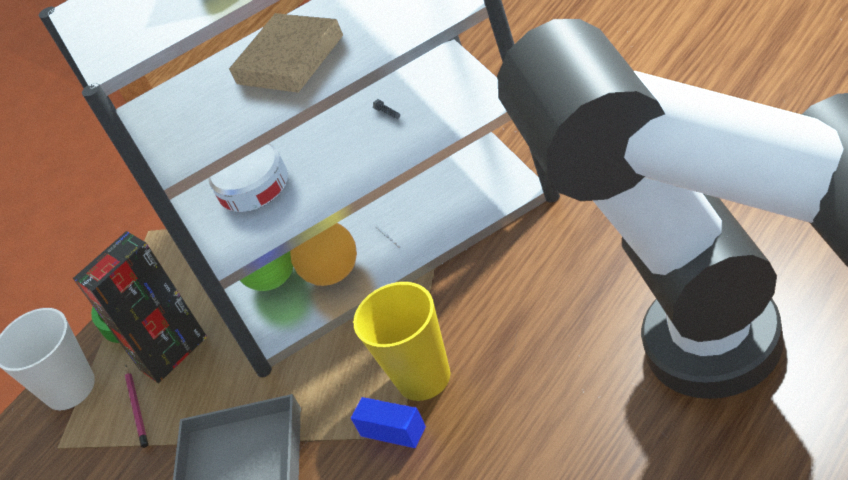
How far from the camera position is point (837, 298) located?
126.3cm

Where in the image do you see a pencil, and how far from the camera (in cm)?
(136, 408), 142.7 cm

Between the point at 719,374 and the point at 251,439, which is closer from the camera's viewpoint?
the point at 719,374

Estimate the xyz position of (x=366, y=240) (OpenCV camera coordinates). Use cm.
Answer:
(-6.9, 0.1, 150.2)

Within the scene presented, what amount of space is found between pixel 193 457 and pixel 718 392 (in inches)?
22.29

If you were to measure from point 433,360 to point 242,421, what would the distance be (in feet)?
0.790

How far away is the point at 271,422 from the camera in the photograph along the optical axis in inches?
53.59

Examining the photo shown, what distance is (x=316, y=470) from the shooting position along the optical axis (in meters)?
1.304

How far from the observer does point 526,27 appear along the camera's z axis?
5.675 feet

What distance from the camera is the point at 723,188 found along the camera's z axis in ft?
3.231

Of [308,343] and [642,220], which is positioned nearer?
[642,220]

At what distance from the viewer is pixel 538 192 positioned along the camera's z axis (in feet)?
4.832

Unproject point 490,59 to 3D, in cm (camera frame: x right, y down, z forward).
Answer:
(9.1, -24.7, 170.3)

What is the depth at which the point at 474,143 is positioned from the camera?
1.567 meters

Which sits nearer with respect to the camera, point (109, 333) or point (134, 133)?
point (134, 133)

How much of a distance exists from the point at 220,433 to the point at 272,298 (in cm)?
18.5

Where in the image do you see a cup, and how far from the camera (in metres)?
(397, 322), 1.329 metres

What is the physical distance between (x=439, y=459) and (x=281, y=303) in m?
0.311

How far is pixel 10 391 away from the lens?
2.860m
